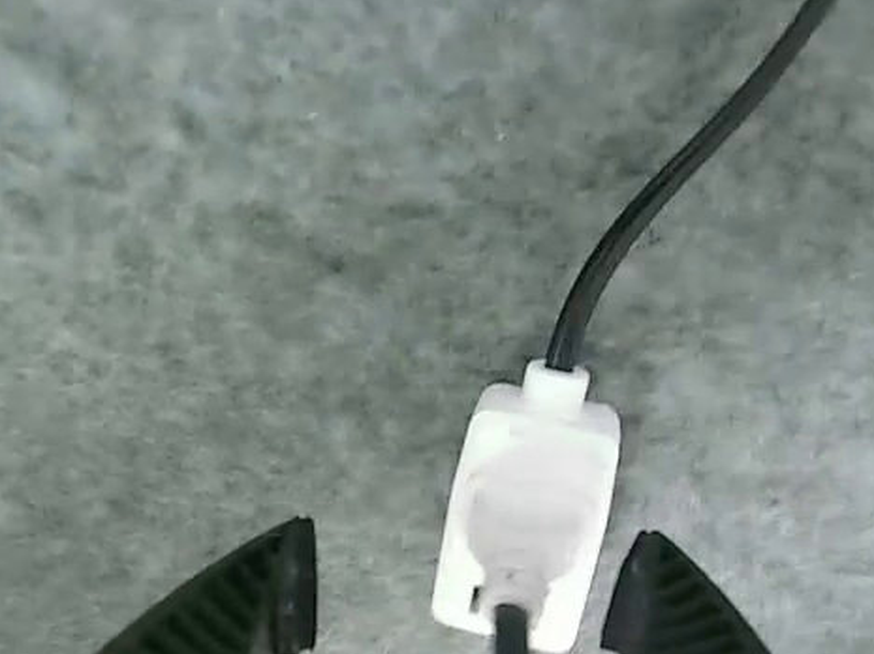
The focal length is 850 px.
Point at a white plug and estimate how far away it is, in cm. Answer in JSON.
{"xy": [530, 498], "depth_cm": 16.0}
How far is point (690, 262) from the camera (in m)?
0.162
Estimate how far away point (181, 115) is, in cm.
15.3
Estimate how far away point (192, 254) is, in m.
0.166
